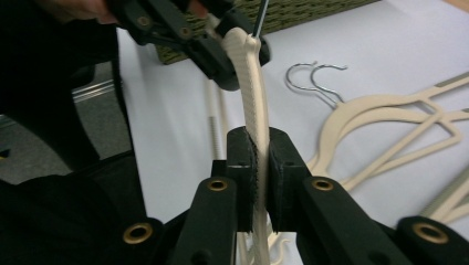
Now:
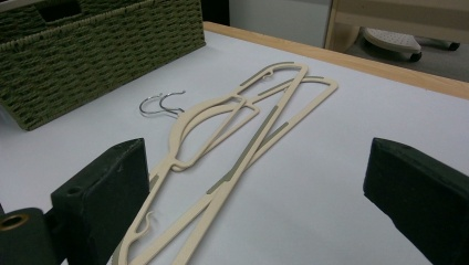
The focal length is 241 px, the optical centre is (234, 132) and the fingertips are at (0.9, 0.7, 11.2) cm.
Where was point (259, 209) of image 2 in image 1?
out of view
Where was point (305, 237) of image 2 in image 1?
out of view
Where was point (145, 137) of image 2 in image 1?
[288, 123]
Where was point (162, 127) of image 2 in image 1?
[310, 113]
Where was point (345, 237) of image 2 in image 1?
out of view
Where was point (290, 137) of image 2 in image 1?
out of view
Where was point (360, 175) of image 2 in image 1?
out of view
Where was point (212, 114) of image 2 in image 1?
[384, 118]
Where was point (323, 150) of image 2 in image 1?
out of view
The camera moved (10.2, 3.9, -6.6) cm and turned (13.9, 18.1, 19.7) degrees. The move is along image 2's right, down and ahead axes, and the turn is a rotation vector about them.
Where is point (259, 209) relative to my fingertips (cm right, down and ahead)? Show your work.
Match in image 1: out of view, so can't triangulate
Depth: about 23.9 cm
Right of the camera = (x - centre x) * depth / focal length = (259 - 234) * 23.9 / 241 = 2.5 cm
Down from the camera = (y - centre y) * depth / focal length = (209 - 132) * 23.9 / 241 = 7.6 cm
From the fingertips = (right, down, depth) - fingertips = (2.5, 7.6, 23.9) - (0.9, 0.7, 11.2) = (1.6, 6.9, 12.7) cm
Between the fingers? no
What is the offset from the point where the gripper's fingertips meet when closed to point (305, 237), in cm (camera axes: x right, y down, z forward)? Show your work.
Match in image 1: out of view, so can't triangulate
Depth: about 21.4 cm
Right of the camera: about 6.4 cm
Down from the camera: about 9.5 cm
From the fingertips = (right, down, depth) - fingertips = (6.4, 9.5, 21.4) - (0.9, 0.7, 11.2) = (5.5, 8.8, 10.2) cm
Between the fingers? no
